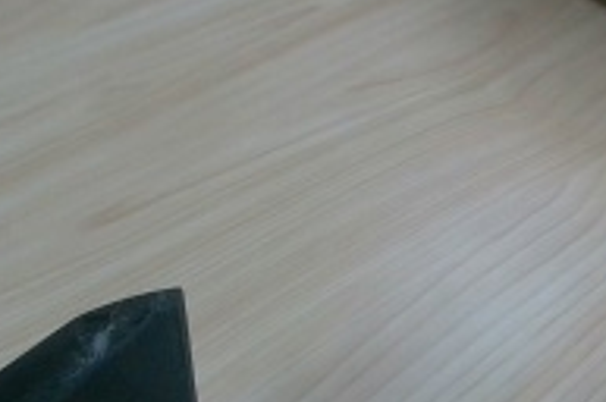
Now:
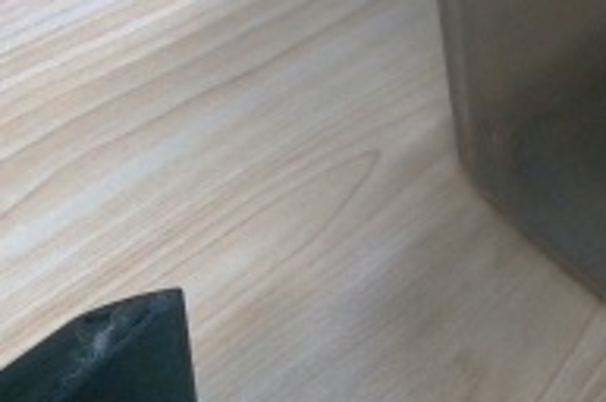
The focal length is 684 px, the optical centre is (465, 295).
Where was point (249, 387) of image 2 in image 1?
[410, 12]
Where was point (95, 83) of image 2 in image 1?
out of view
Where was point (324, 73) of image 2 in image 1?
out of view
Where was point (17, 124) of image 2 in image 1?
out of view
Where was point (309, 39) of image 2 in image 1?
out of view
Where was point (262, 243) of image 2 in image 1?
out of view
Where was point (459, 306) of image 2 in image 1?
out of view
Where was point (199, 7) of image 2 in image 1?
out of view
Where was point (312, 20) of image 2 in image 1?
out of view
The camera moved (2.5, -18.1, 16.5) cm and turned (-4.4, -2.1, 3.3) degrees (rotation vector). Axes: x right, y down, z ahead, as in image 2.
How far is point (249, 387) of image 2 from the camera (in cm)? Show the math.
In image 1: (410, 12)
Lens distortion: small
Without the rotation = (410, 12) rotated by (4.4, 2.1, -3.3) degrees = (415, -48)
Parallax in y = -48 − 387 = -435 px
Pixels from centre = -48 − 295 = -343 px
Depth = (focal length × move down − pixels from centre × move ahead) / parallax = (684 × (-18.1) − (-343) × 16.5) / (-435) = (-12380.4 − (-5659.5)) / (-435) = -6720.9 / (-435) = 15.5 cm
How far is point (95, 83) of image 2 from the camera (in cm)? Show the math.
In image 1: out of view, so can't triangulate
Depth by eye ≈ 19.8 cm
